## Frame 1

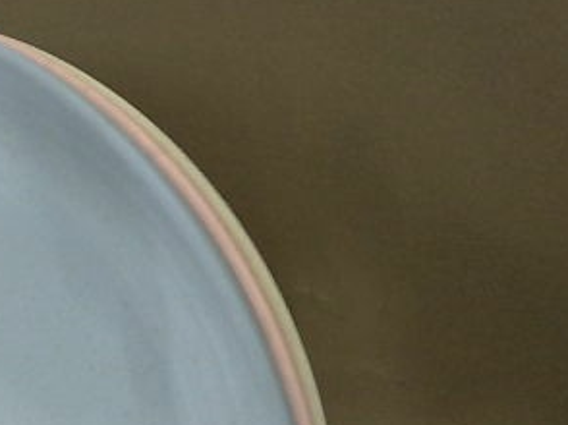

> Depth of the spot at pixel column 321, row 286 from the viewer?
Around 0.215 m.
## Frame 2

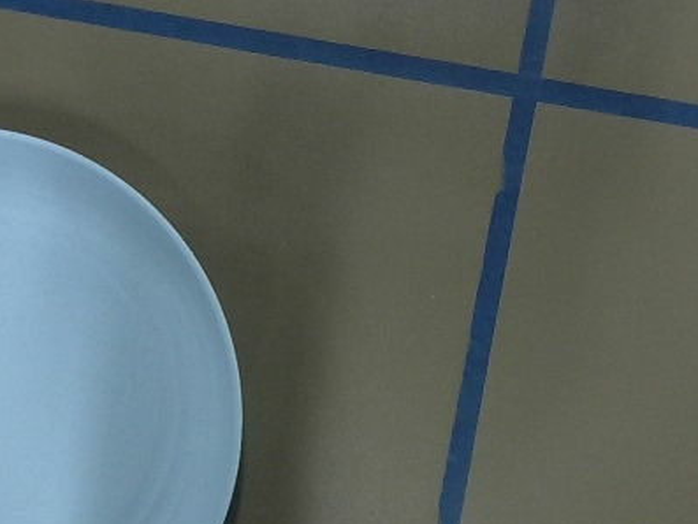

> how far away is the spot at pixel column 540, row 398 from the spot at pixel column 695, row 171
Around 0.114 m.
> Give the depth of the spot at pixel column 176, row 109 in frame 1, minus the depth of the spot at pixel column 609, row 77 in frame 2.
-0.114 m.
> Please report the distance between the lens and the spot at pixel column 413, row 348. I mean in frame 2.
Around 0.342 m.
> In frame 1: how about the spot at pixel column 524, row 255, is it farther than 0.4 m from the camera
No.
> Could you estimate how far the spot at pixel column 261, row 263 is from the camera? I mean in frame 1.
Around 0.198 m.
